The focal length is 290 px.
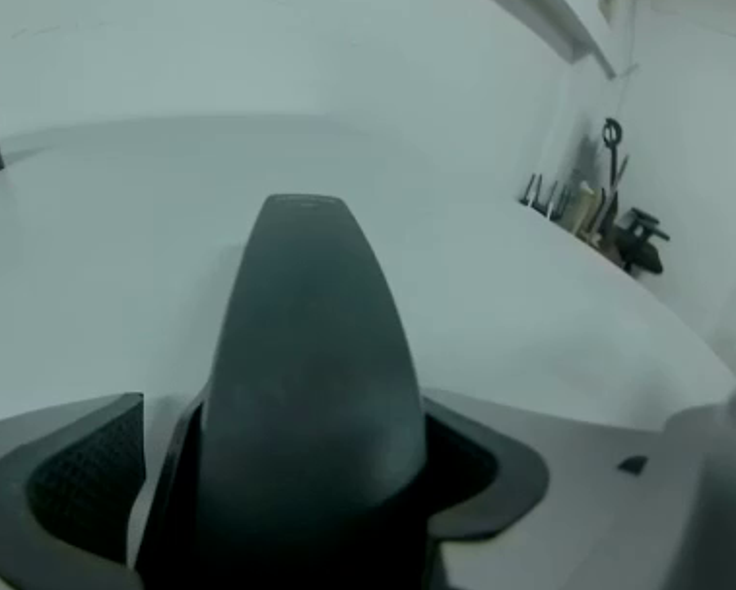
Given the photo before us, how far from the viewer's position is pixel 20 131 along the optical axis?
0.265 metres

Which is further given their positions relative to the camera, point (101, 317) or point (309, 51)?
point (309, 51)

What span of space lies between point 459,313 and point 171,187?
293 mm

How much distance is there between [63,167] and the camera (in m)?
0.216

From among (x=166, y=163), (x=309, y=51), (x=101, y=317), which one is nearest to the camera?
(x=101, y=317)

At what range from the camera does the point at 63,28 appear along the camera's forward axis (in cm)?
21.4

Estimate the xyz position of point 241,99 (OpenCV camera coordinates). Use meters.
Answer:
(-0.272, -0.462, 0.550)

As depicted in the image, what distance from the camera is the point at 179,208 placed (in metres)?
0.217

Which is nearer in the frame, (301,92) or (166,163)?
(166,163)

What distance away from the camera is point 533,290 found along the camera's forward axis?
264 millimetres

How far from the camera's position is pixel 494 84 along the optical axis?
1037 mm

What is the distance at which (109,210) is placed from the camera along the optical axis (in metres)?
0.185

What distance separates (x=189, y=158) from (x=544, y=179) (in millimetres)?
2040

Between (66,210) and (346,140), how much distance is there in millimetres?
481

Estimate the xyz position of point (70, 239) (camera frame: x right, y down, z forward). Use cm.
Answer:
(-22.0, -3.8, 14.4)

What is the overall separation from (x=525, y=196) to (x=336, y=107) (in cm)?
149.5

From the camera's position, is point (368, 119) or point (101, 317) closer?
point (101, 317)

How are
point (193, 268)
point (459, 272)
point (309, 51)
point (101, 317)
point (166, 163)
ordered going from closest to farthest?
point (101, 317)
point (193, 268)
point (459, 272)
point (166, 163)
point (309, 51)

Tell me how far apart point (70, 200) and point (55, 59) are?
1.564 feet

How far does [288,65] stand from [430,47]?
494 millimetres

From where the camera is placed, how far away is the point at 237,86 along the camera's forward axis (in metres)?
0.525

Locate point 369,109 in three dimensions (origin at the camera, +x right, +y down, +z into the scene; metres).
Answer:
(0.032, -0.542, 0.781)

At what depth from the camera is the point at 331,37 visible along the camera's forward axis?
578 millimetres
